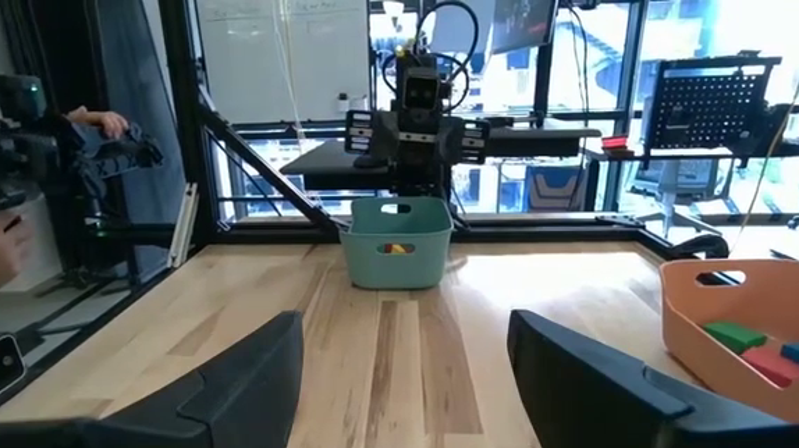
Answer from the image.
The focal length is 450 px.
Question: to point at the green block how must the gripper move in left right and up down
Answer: Right by 32 centimeters and down by 16 centimeters

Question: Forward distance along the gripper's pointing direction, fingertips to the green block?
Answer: Roughly 25 centimeters

